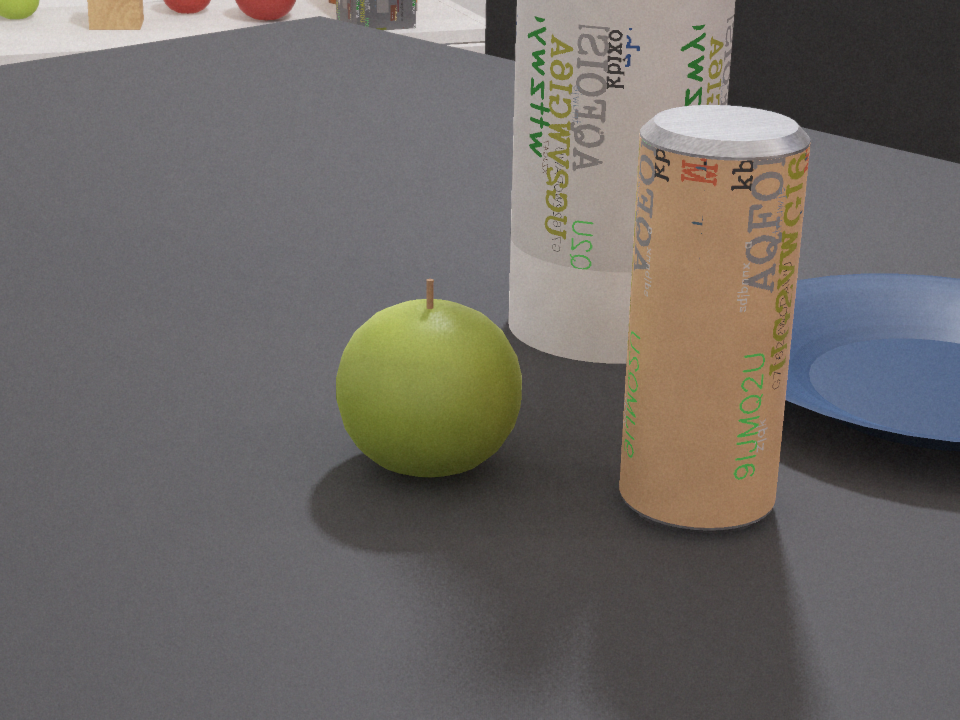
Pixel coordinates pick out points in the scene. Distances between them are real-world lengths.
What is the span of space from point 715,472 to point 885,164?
0.494 metres

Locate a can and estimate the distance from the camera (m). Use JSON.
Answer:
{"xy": [711, 315], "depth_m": 0.512}

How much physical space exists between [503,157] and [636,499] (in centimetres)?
45.5

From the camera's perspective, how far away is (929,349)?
692mm

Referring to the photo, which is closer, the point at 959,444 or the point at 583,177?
the point at 959,444

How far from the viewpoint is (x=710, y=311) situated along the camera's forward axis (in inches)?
20.12

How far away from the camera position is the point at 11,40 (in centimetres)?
191.5

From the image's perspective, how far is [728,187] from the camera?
49.6cm

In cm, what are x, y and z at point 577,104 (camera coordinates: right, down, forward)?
(3.8, -10.0, 64.5)

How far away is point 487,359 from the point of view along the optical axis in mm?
555

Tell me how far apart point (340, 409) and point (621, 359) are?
6.12 inches

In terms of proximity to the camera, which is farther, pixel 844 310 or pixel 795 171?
pixel 844 310

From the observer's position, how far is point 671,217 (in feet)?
1.660

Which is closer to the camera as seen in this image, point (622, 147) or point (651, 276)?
point (651, 276)

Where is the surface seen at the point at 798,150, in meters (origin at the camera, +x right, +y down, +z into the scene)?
(0.097, -0.064, 0.501)

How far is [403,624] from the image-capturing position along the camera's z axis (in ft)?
1.610

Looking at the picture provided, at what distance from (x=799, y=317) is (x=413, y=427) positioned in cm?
22.2

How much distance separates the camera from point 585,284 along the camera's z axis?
67.1cm
